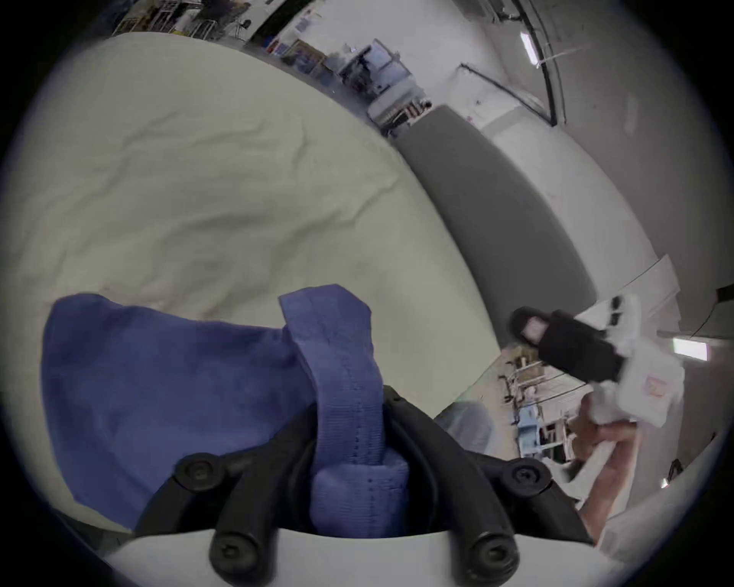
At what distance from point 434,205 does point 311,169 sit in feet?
2.90

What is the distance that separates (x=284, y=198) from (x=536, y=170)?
814.4 cm

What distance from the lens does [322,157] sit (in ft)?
1.37

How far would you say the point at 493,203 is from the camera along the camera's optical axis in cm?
85.0

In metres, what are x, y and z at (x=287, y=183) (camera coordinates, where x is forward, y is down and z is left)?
(0.293, -0.172, 0.123)

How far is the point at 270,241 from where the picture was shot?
0.746 feet

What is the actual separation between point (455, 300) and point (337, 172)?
0.47 metres

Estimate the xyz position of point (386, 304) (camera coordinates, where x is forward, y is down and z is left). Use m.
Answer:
(0.337, 0.016, -0.030)

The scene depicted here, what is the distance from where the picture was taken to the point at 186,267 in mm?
146

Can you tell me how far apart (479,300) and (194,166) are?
3.187ft

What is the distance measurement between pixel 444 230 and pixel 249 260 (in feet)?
3.12

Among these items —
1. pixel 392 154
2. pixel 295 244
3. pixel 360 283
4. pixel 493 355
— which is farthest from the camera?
pixel 392 154

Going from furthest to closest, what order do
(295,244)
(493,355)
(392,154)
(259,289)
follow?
(392,154) → (493,355) → (295,244) → (259,289)

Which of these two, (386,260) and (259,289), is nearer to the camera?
(259,289)

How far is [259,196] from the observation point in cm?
24.1

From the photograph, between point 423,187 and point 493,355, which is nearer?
point 493,355

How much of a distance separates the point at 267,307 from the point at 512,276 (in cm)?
93.1

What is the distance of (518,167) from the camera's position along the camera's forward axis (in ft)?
2.52

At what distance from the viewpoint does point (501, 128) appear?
527.9 cm

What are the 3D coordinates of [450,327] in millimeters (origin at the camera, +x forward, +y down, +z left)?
(491, 79, -199)

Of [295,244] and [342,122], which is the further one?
[342,122]

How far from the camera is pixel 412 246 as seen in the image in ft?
1.77

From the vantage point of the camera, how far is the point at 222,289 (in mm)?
165
